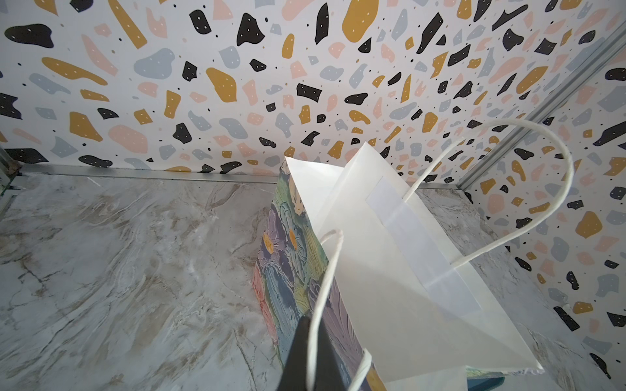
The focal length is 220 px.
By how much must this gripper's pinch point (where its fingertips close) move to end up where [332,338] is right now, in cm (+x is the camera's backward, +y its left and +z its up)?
(-4.7, -1.6, -2.9)

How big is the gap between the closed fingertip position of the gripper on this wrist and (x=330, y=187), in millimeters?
148

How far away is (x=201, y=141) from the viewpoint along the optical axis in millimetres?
458

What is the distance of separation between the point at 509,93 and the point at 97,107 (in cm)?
90.0

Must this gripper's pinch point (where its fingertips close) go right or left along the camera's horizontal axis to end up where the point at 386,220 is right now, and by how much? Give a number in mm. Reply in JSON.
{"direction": "right", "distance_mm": 81}

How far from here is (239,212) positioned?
0.46 meters

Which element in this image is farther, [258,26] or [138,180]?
[138,180]

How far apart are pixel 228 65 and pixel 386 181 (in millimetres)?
325

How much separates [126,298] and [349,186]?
0.35 metres

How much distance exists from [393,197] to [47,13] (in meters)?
0.47

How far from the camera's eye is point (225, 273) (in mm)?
381

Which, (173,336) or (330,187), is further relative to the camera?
(173,336)

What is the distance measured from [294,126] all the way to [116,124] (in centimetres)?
32.8

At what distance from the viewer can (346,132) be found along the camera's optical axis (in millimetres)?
536

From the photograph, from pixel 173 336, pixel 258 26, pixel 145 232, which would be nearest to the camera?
pixel 173 336

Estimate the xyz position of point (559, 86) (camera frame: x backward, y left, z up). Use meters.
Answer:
(-0.585, -0.666, 0.299)

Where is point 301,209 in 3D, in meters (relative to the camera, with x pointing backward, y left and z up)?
(-0.174, 0.006, -0.003)

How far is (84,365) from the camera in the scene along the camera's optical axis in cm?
26.9

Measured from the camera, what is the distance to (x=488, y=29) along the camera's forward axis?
1.419 feet

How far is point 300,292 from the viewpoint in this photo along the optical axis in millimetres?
197

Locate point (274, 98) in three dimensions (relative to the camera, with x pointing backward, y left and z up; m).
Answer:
(-0.431, 0.069, 0.198)

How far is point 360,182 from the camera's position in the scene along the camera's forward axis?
230 mm

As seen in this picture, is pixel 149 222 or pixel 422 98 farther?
pixel 422 98

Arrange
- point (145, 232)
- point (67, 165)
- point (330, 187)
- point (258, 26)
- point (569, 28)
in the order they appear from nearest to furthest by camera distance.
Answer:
point (330, 187) < point (258, 26) < point (145, 232) < point (67, 165) < point (569, 28)

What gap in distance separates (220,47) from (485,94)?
620 mm

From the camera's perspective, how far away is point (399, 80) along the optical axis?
47.0 cm

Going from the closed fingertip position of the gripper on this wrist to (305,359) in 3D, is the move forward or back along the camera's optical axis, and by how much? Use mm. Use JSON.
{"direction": "back", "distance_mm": 25}
